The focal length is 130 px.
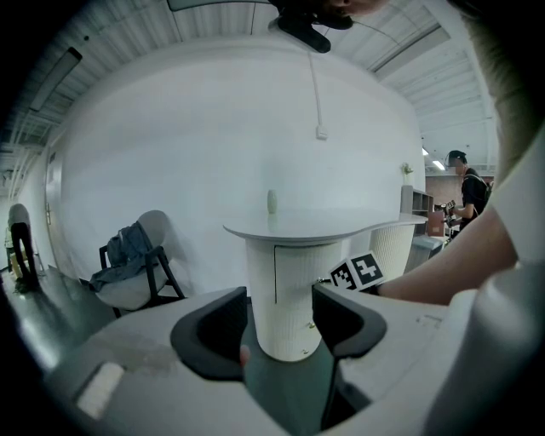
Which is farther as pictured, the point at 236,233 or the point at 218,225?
the point at 218,225

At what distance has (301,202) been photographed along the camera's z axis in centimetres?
88.8

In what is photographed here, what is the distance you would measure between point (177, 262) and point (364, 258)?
1073 millimetres

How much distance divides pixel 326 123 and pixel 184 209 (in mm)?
1213

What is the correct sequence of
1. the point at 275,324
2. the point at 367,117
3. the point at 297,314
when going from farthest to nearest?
1. the point at 367,117
2. the point at 275,324
3. the point at 297,314

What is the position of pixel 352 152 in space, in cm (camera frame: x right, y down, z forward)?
(63.1, -55.6, 91.2)

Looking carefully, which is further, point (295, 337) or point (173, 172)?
point (173, 172)

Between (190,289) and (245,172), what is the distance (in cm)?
97.8

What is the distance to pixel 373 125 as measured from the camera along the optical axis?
921 mm

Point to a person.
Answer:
(469, 192)

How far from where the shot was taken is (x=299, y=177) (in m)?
0.857

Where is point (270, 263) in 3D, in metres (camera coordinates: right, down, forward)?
(-0.018, 0.131, 0.367)

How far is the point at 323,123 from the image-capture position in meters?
0.825

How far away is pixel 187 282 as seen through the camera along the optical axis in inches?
31.74

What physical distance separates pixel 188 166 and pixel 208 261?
651 millimetres

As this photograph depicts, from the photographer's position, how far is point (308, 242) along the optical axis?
0.262 metres

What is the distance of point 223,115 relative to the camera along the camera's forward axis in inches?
26.90

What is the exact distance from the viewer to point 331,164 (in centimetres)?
89.1
